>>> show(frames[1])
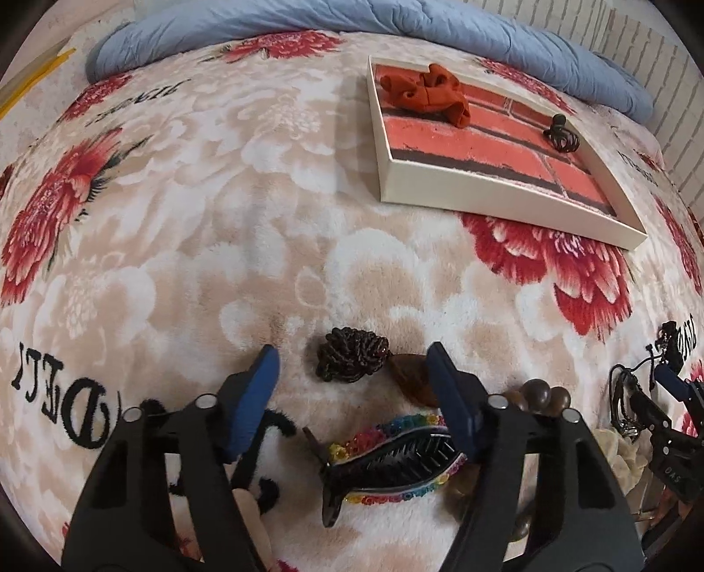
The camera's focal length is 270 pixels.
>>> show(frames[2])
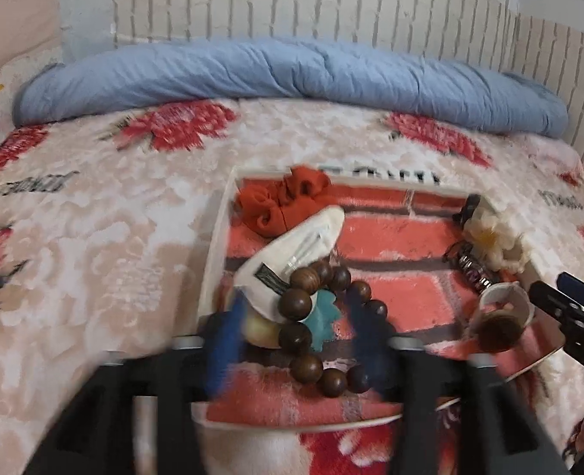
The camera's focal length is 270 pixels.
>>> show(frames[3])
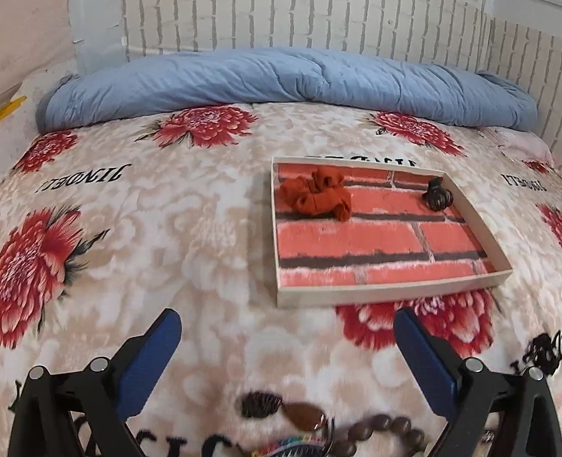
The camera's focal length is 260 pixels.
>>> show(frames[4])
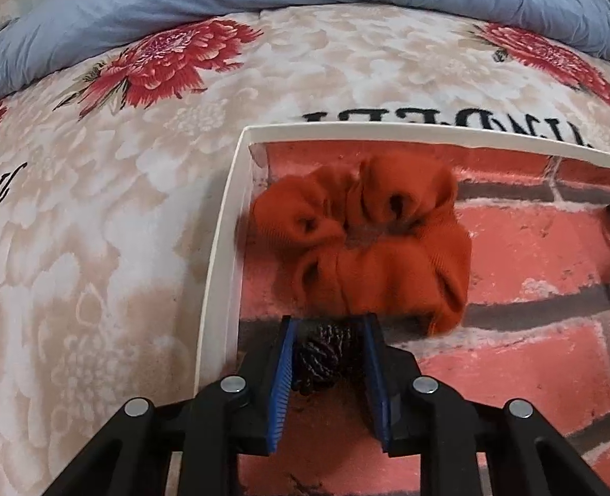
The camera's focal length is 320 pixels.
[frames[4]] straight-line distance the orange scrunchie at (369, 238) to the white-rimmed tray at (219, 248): 6.0 centimeters
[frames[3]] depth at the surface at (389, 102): 69.1 centimeters
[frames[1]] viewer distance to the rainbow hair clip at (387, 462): 9.4 centimeters
